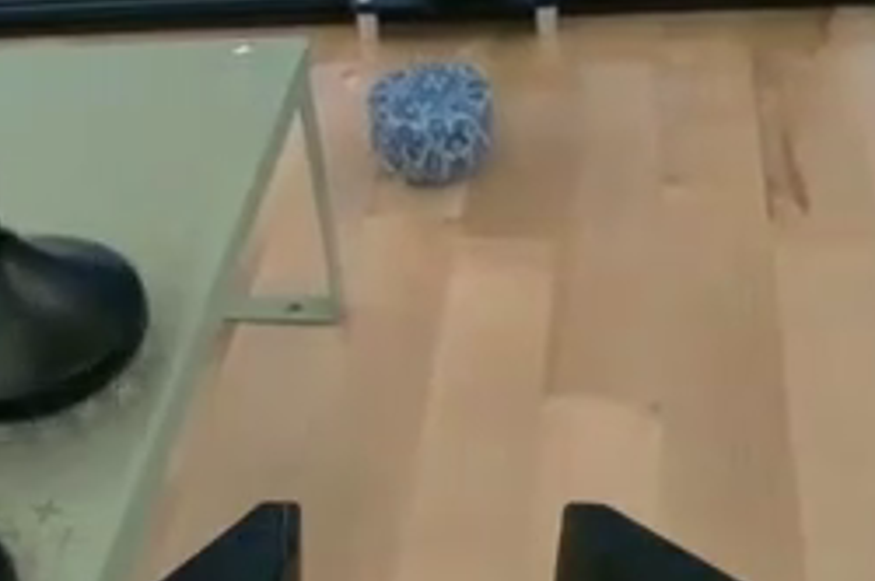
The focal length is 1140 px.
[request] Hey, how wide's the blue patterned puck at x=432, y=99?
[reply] Around 5.9 cm across.
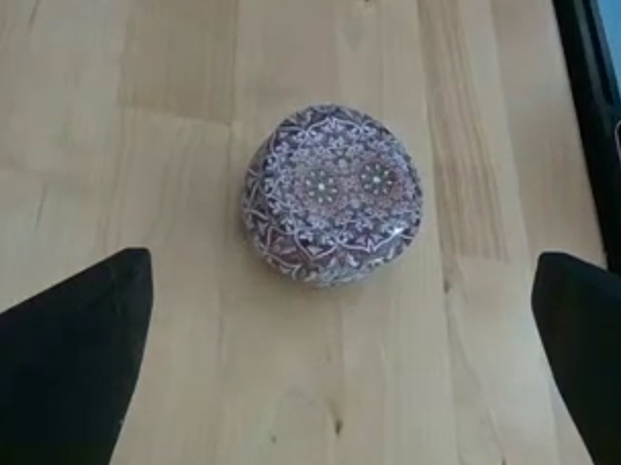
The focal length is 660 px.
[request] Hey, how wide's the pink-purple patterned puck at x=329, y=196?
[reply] Around 6.7 cm across.
